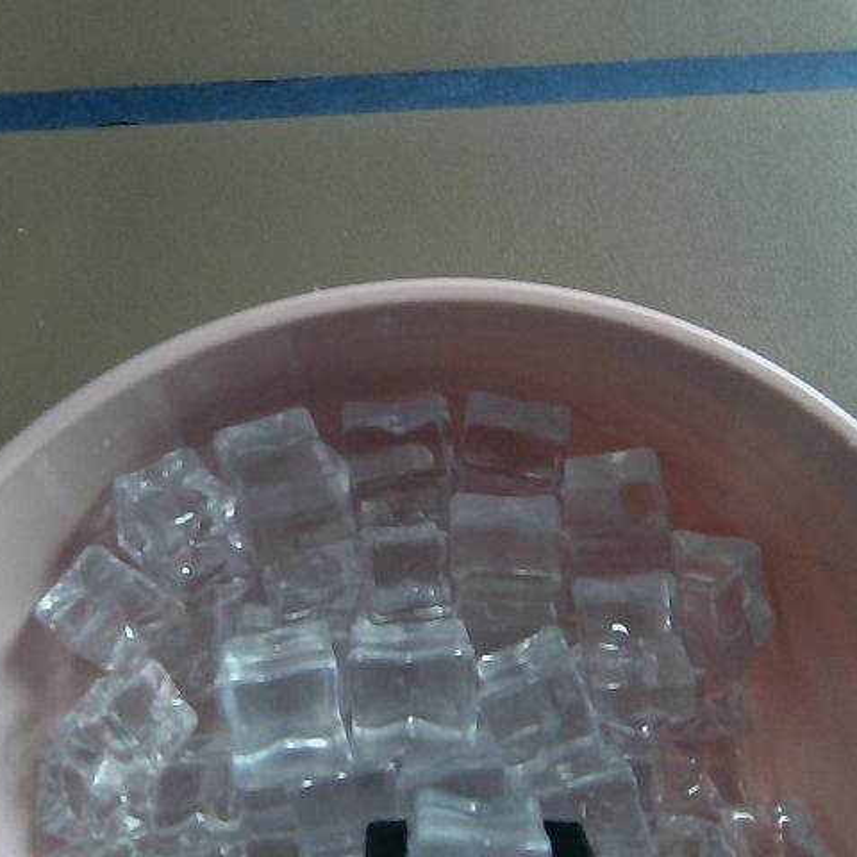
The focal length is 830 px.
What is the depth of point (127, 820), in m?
0.17
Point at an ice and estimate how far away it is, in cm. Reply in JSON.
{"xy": [411, 677], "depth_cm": 16.7}
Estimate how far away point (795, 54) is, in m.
0.22
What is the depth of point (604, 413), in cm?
16.8
